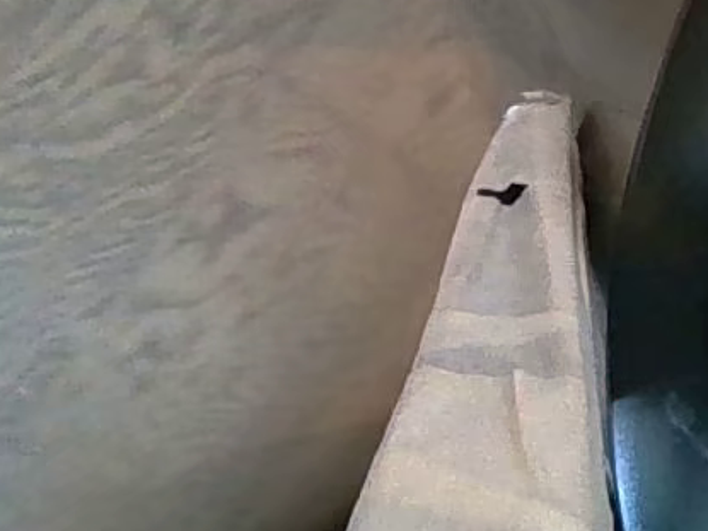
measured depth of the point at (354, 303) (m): 0.780
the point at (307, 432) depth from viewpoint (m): 0.835
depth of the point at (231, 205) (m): 0.755
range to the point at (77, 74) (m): 0.725
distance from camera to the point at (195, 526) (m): 0.882
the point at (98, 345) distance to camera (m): 0.816
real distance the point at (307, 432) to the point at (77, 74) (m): 0.296
